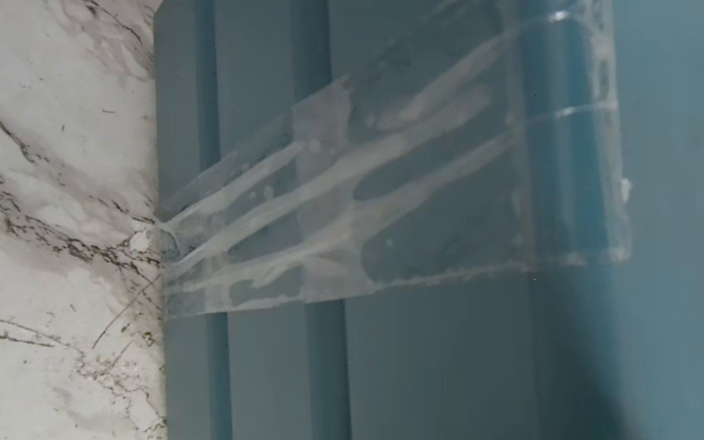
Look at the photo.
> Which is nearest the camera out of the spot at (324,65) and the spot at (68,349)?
the spot at (324,65)
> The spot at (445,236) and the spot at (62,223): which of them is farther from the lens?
the spot at (62,223)
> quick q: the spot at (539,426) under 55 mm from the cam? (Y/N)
N
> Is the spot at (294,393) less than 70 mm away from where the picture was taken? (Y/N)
N
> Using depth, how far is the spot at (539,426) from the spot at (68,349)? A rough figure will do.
220 mm
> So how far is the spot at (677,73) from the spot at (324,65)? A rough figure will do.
82 mm
